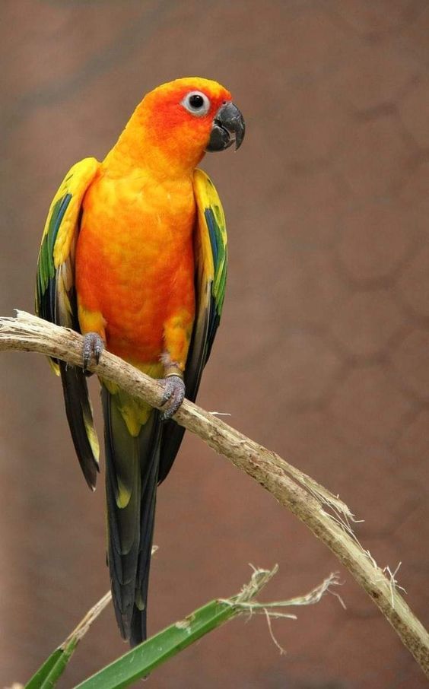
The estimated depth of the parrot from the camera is 60.0cm.
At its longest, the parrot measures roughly 28.0cm.
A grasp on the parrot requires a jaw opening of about 9.3cm.
